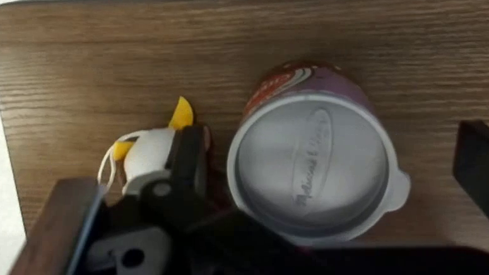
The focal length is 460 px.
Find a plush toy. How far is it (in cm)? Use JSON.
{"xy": [141, 148], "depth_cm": 23.3}
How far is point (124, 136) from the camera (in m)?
0.241
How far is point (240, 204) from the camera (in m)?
0.176
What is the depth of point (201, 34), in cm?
23.4
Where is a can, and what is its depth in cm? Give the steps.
Position in the image: (317, 178)
Opposite edges: (233, 198), (377, 118)
Span in pixels = sqrt((377 - 233)**2 + (198 - 118)**2) = 165 px
Physical span ~ 6.1 cm
Distance = focal length * physical span / span in pixels = 460 * 6.1 / 165 = 17.0 cm
